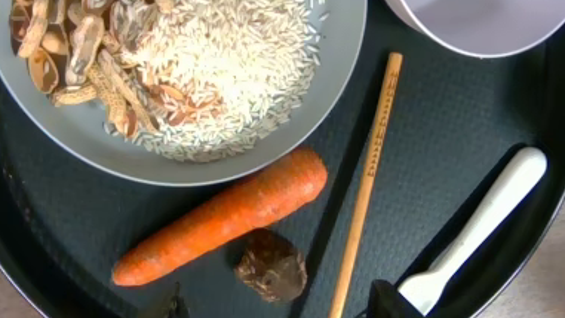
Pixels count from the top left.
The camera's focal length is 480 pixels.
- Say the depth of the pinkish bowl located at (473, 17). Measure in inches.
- That's 10.1 in.
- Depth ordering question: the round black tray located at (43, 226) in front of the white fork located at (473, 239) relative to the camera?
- yes
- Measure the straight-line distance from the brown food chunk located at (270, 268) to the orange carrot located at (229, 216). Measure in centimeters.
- Roughly 4.1 cm in a straight line.
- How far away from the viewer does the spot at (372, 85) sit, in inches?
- 11.2 in.
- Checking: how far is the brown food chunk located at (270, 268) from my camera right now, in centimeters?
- Roughly 27.4 cm from the viewpoint.
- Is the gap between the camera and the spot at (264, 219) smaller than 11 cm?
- no
